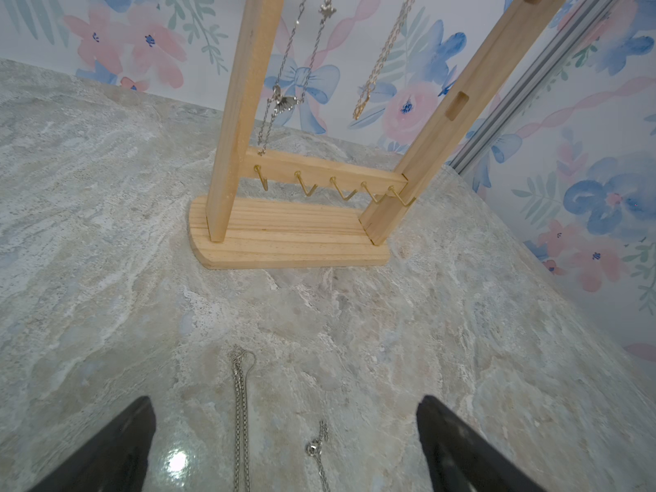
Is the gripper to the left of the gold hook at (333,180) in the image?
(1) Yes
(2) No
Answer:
1
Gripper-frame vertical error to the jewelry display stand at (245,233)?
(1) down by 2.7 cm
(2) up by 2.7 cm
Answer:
1
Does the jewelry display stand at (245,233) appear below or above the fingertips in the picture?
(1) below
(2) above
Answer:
2
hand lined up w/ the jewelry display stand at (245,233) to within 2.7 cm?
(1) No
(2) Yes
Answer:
1
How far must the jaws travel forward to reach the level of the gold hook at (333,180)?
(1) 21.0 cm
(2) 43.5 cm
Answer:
1
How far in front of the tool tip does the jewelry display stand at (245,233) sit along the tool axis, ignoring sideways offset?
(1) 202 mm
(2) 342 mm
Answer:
1
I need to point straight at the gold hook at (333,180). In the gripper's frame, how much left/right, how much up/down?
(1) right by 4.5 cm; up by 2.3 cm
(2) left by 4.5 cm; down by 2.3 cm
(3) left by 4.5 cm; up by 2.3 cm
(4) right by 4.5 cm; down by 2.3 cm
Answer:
1
